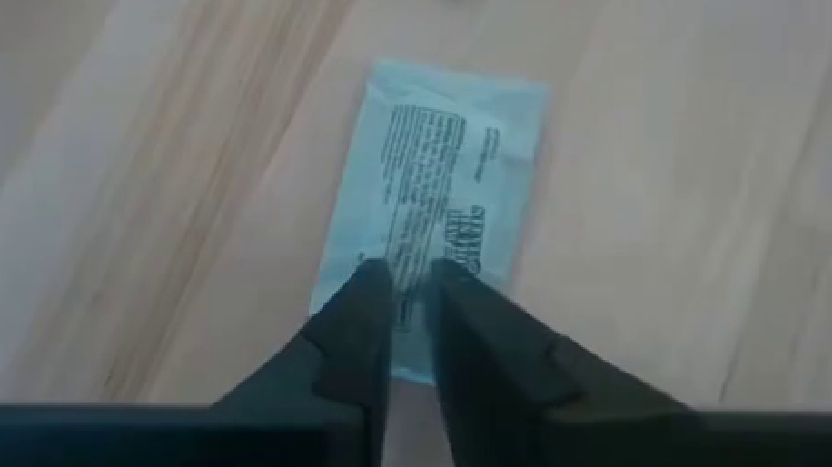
Q1. How far do you have to raise or lower the gripper, in its own frame, to point straight at the pale green packet at pixel <438, 166>?
A1. 27mm up.

Q2. Relative to the gripper, how far over to the left or right is the pale green packet at pixel <438, 166>?
A2. 4mm to the right.

